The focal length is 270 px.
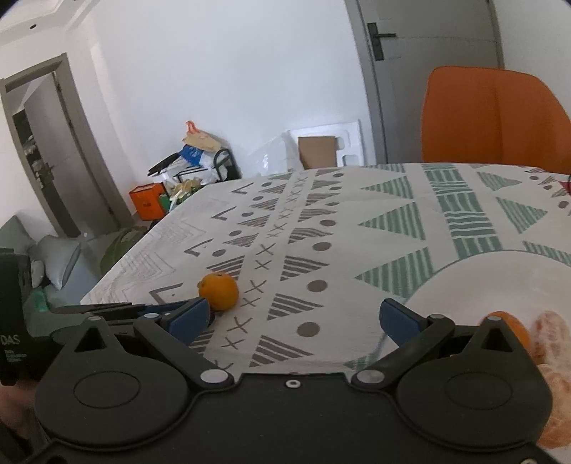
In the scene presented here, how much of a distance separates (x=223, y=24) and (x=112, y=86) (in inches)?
50.94

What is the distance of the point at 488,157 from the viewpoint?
51.3 centimetres

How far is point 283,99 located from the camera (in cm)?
153.8

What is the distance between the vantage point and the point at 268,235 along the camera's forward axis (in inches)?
12.84

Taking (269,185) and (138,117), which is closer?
(269,185)

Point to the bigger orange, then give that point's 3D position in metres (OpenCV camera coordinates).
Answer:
(218, 290), at (-0.070, 0.051, 0.238)

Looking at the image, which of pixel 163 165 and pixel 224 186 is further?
pixel 163 165

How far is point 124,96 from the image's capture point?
1.78 meters

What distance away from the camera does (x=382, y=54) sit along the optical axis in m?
1.18

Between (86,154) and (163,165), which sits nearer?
(163,165)

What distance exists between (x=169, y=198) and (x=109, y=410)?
231.3 cm

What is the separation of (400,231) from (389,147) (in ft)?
4.71

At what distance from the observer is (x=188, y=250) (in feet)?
1.16

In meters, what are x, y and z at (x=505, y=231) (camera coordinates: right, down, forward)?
(0.234, -0.005, 0.225)

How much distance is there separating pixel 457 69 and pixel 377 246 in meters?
0.58

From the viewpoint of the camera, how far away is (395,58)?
3.844ft

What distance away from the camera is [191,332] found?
0.10m

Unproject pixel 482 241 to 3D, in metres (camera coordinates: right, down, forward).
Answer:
(0.196, 0.006, 0.227)

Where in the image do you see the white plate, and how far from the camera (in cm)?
(481, 274), 16.3 cm
